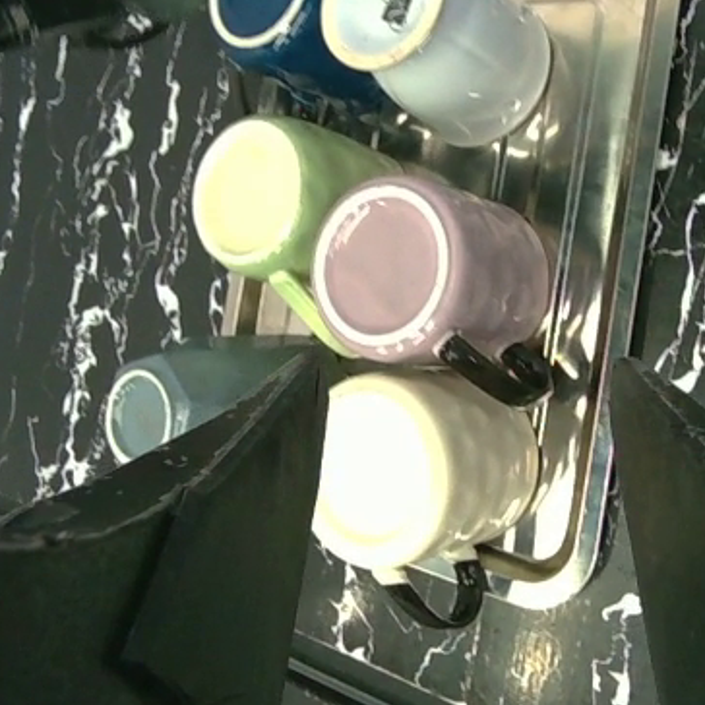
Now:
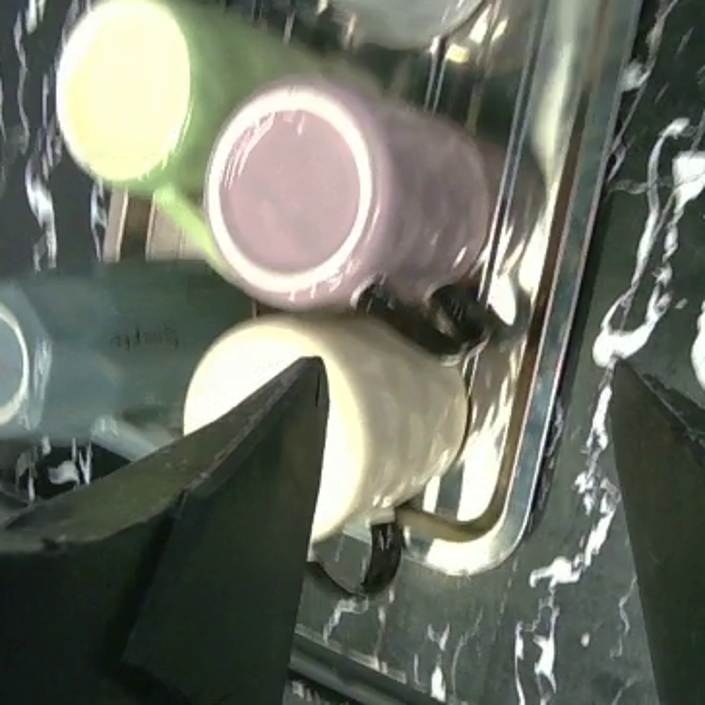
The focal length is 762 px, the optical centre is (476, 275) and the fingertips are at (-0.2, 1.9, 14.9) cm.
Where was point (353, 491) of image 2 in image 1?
[437, 525]
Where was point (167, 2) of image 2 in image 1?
[281, 122]
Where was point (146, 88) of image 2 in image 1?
[265, 190]
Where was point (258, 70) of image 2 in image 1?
[353, 172]
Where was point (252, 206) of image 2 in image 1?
[350, 279]
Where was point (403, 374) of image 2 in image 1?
[481, 421]
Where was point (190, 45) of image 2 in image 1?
[300, 154]
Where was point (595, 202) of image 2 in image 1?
[640, 264]
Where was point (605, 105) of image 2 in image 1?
[643, 183]
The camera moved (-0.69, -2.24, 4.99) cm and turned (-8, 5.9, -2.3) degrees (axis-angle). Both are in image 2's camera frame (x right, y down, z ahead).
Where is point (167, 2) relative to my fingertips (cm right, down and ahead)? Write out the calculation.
Match in image 1: (281, 122)
Lens distortion: small, but the parallax is too slight for a reliable depth
Depth ≈ 29.0 cm
Right of the camera ≈ -11.9 cm
Down from the camera ≈ -10.5 cm
From the fingertips = (right, down, depth) - fingertips = (-11.9, -10.5, 29.0) - (-0.2, 1.9, 14.9) = (-11.7, -12.4, 14.1) cm
Between the fingers? no
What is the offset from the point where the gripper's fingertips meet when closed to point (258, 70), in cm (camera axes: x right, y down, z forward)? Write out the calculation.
Match in image 1: (353, 172)
Lens distortion: small, but the parallax is too slight for a reliable depth
Depth ≈ 30.7 cm
Right of the camera = (x - centre x) · depth / focal length = (258 - 476) · 30.7 / 762 = -8.8 cm
Down from the camera = (y - centre y) · depth / focal length = (70 - 275) · 30.7 / 762 = -8.3 cm
From the fingertips = (right, down, depth) - fingertips = (-8.8, -8.3, 30.7) - (-0.2, 1.9, 14.9) = (-8.6, -10.2, 15.8) cm
Between the fingers? no
